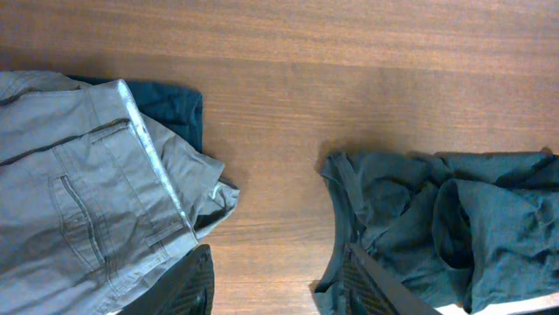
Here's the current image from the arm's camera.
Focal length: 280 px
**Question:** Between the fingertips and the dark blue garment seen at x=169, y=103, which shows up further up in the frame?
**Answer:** the dark blue garment seen at x=169, y=103

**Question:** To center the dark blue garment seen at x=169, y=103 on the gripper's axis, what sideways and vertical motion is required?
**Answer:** left 15.7cm / down 3.5cm

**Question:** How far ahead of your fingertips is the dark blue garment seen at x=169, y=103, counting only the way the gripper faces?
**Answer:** approximately 32.3cm

